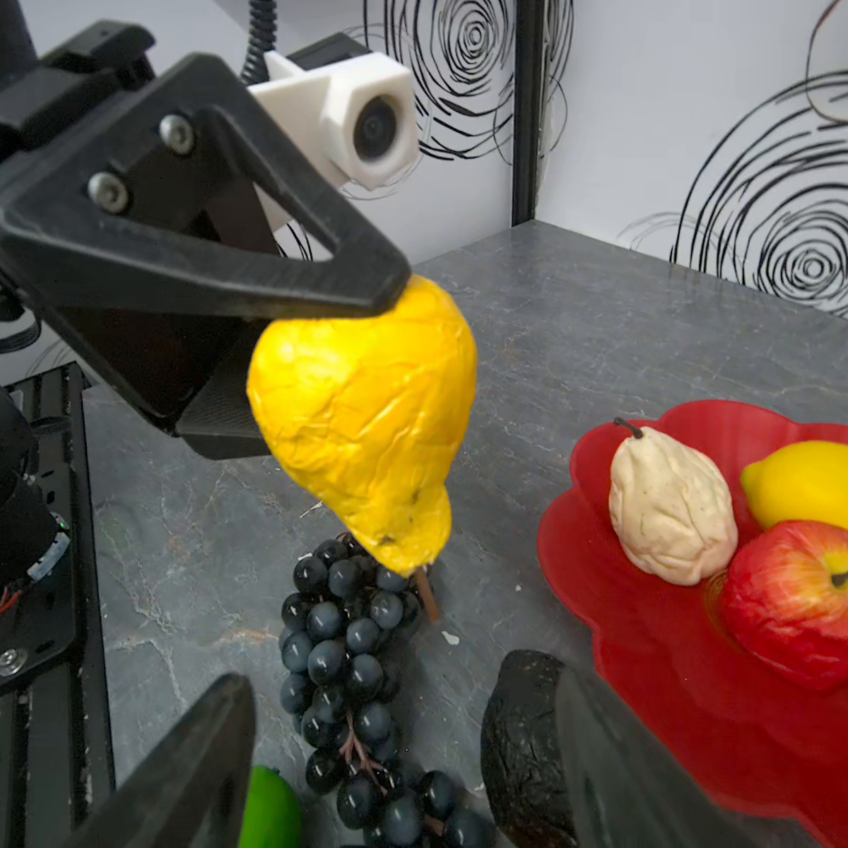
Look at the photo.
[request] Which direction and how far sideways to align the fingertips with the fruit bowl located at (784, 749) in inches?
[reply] Right 7.2 inches.
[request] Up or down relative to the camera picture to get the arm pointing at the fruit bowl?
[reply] Down.
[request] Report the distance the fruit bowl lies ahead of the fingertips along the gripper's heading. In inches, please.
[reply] 2.8 inches.
